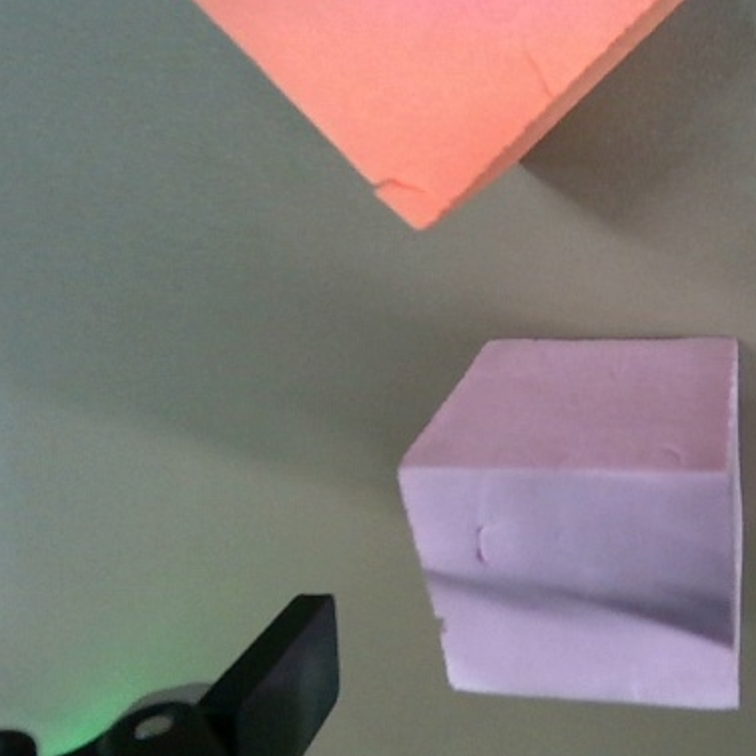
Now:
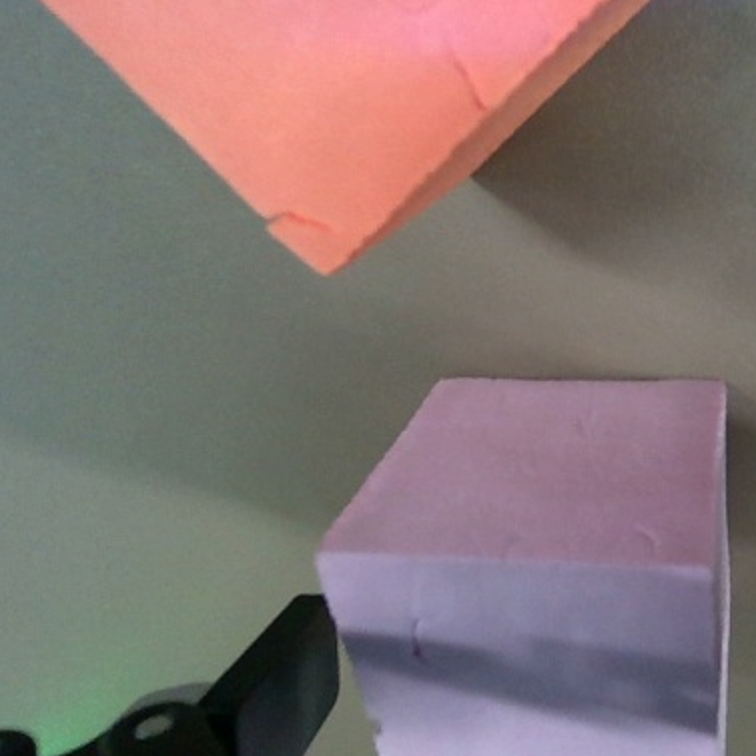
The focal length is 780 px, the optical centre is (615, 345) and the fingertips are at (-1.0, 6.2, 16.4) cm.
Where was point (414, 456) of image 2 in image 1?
[472, 397]
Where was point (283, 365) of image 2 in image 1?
[352, 332]
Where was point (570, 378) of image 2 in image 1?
[602, 338]
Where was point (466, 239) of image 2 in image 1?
[514, 216]
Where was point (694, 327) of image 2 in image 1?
[710, 292]
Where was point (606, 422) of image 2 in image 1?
[635, 370]
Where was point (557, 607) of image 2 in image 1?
[598, 510]
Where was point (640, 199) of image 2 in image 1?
[664, 180]
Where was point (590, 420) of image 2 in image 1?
[621, 369]
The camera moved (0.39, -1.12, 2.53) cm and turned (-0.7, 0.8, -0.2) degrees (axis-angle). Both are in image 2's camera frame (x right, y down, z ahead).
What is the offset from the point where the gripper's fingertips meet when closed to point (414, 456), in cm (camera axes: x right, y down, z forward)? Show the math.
In image 1: (472, 397)
Lens distortion: small
Without the rotation = (472, 397) rotated by (0.7, -0.8, 0.2) degrees = (461, 387)
Shift in y = 387 − 456 = -69 px
Pixels from centre = 387 − 345 = 42 px
Depth = (focal length × move down − pixels from centre × move ahead) ÷ shift = (780 × (-1.12) − 42 × 2.53) ÷ (-69) = (-873.6 − 106.26) ÷ (-69) = -979.86 ÷ (-69) = 14.2 cm
Right of the camera = (x − centre x) × depth ÷ focal length = (414 − 615) × 14.2 ÷ 780 = -3.7 cm
Down from the camera = (y − centre y) × depth ÷ focal length = (456 − 345) × 14.2 ÷ 780 = 2.0 cm
From the fingertips = (right, down, depth) − fingertips = (-3.7, 2.0, 14.2) − (-1.0, 6.2, 16.4) = (-2.7, -4.2, -2.2) cm
Is that point where the fingertips would close? no
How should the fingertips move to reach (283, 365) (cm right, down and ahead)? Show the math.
In image 1: (352, 332)
Lens distortion: small
Without the rotation = (352, 332) rotated by (0.7, -0.8, 0.2) degrees = (340, 321)
Shift in x = 340 − 283 = 57 px
Pixels from centre = 340 − 615 = -275 px
Depth = (focal length × move right − pixels from centre × move ahead) ÷ shift = (780 × 0.39 − (-275) × 2.53) ÷ 57 = (304.2 − (-695.75)) ÷ 57 = 999.95 ÷ 57 = 17.5 cm
Right of the camera = (x − centre x) × depth ÷ focal length = (283 − 615) × 17.5 ÷ 780 = -7.4 cm
Down from the camera = (y − centre y) × depth ÷ focal length = (365 − 345) × 17.5 ÷ 780 = 0.4 cm
From the fingertips = (right, down, depth) − fingertips = (-7.4, 0.4, 17.5) − (-1.0, 6.2, 16.4) = (-6.4, -5.8, 1.1) cm
Is that point where the fingertips would close? no
